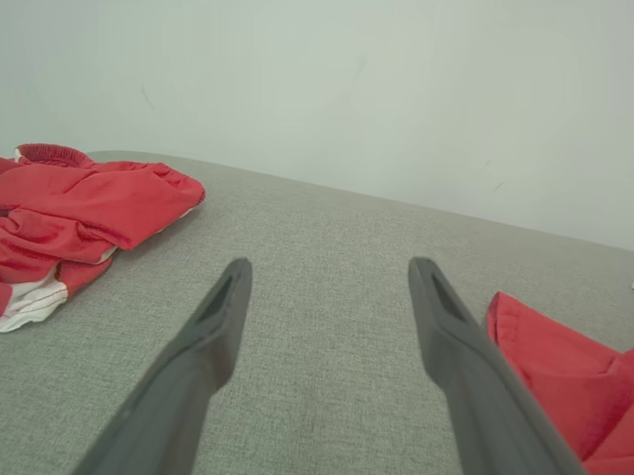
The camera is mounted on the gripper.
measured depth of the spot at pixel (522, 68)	56.1 cm
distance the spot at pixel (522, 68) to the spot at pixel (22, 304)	64.6 cm
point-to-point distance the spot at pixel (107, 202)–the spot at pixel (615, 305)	43.6 cm
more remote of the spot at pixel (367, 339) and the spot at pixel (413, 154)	The spot at pixel (413, 154)
